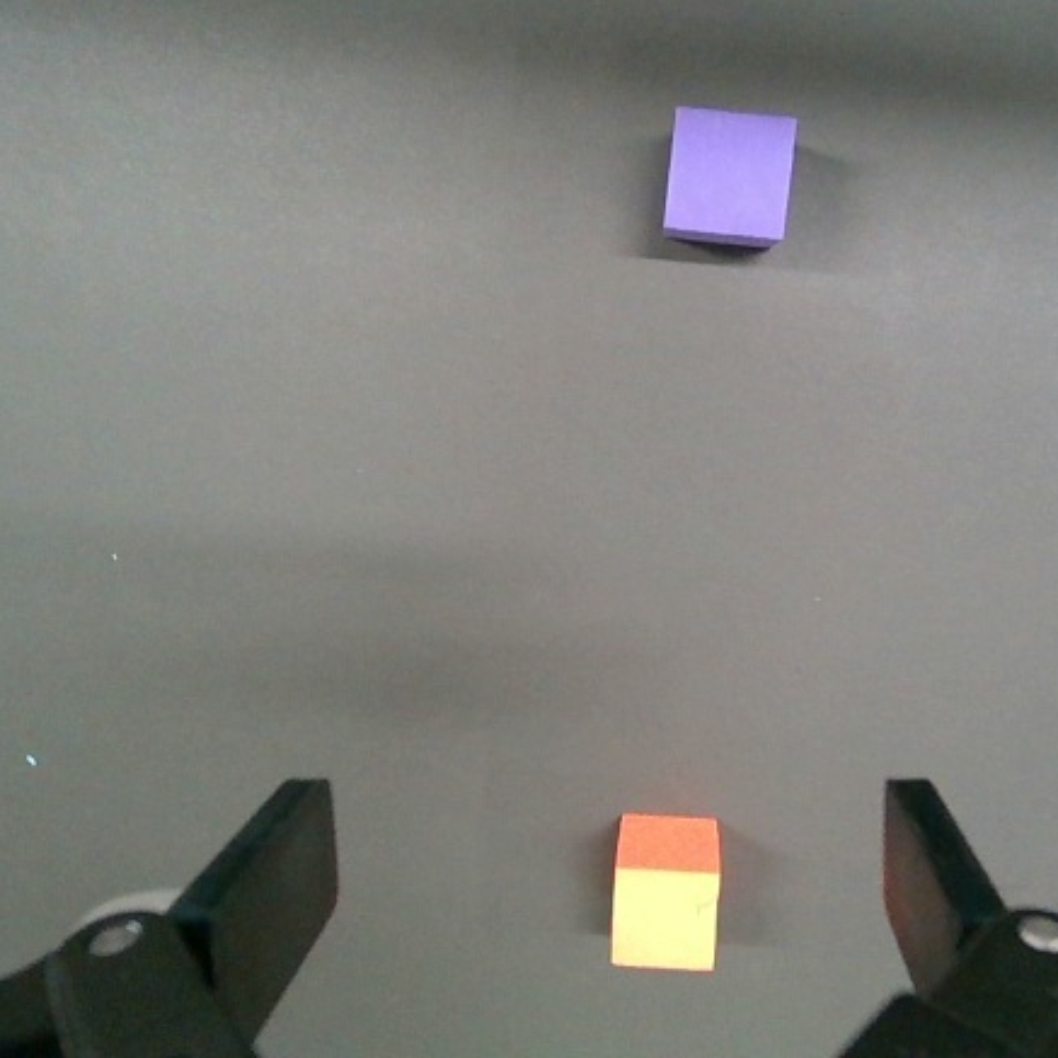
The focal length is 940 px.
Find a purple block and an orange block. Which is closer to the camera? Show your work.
Purple block: at (727, 175), depth ≈ 47.0 cm
Orange block: at (667, 892), depth ≈ 53.0 cm
Depths: 47.0 < 53.0
Closer: purple block
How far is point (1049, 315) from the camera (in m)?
0.53
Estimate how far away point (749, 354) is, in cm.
54.2
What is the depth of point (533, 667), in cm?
57.4
